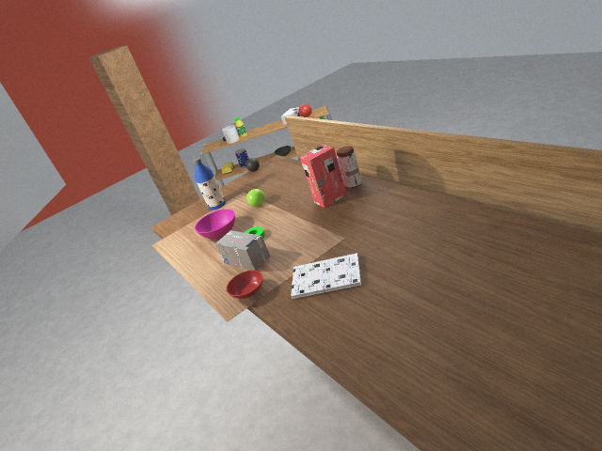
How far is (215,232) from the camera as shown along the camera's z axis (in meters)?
1.40

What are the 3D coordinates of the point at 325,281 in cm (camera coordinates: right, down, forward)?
(6.1, 13.8, 107.6)

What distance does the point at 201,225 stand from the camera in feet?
4.89

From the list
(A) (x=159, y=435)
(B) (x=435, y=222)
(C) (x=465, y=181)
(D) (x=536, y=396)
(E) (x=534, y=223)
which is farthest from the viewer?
(A) (x=159, y=435)

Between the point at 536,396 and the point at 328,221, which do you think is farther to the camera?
the point at 328,221

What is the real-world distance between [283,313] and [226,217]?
1.864ft

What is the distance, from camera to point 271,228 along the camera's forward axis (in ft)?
4.59

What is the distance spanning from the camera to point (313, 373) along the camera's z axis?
6.819 ft

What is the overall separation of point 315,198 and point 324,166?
0.12 metres

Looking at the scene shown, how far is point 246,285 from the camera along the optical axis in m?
1.17

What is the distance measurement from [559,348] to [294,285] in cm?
57.9

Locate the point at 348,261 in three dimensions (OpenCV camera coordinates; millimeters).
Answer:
(121, 92, 1116)

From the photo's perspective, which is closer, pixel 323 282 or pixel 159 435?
pixel 323 282

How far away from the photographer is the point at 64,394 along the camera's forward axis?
248.3cm

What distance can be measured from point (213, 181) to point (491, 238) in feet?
3.20

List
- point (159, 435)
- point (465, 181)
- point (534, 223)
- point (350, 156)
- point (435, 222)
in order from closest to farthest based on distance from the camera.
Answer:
point (534, 223) < point (435, 222) < point (465, 181) < point (350, 156) < point (159, 435)

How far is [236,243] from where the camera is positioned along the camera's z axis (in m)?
1.23

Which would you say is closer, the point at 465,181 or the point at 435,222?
the point at 435,222

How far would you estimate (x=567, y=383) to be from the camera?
695 mm

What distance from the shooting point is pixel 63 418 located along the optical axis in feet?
7.62

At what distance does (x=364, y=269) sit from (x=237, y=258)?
1.217 feet

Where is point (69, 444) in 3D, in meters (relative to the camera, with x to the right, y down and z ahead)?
(-1.143, 1.083, 2.159)

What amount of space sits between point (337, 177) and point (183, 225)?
23.99 inches
